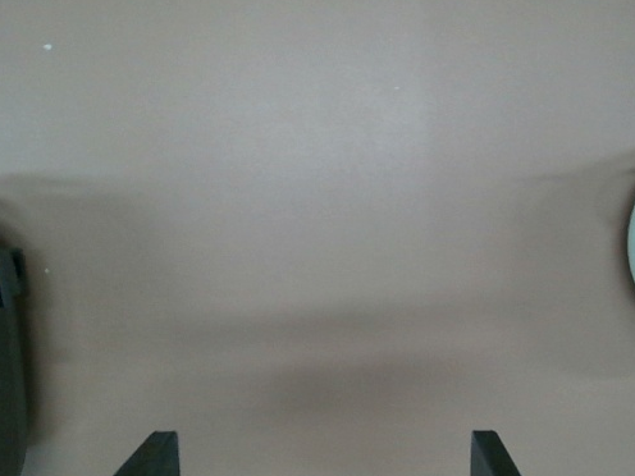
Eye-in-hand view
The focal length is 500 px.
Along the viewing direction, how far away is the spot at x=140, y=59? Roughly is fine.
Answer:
Around 56 cm
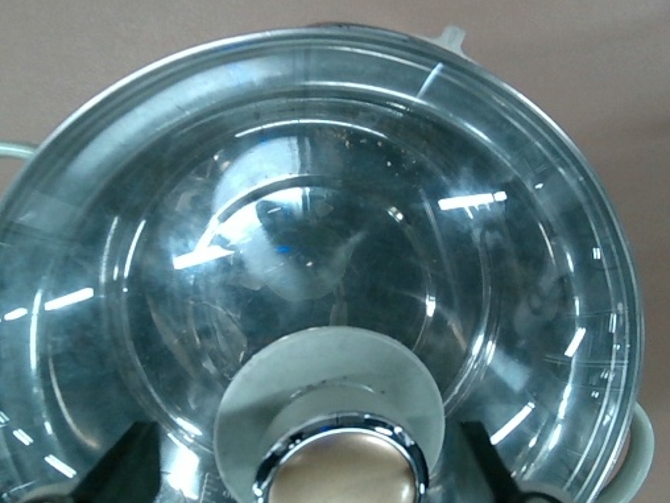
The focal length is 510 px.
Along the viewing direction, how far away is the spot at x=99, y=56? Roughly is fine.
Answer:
Around 28 cm
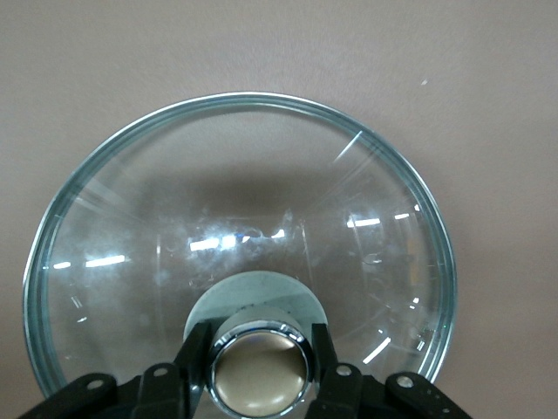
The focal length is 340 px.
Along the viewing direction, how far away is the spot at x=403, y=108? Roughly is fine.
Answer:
Around 20 cm
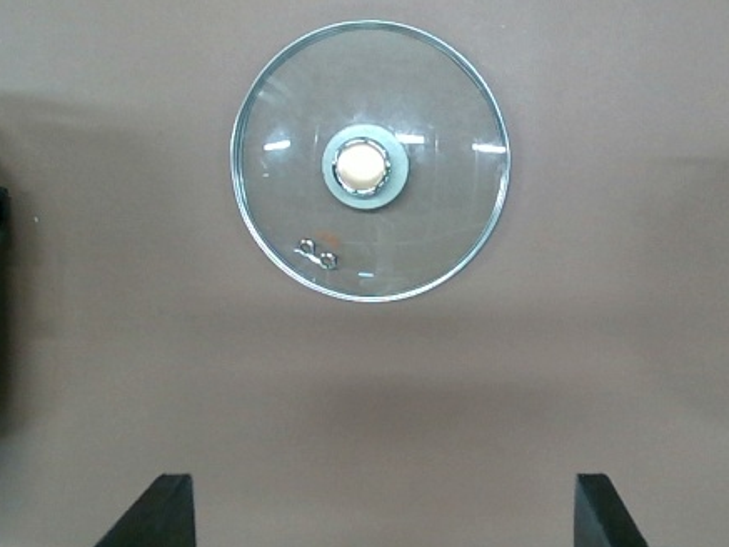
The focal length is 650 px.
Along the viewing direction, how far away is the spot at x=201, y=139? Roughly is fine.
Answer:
Around 57 cm
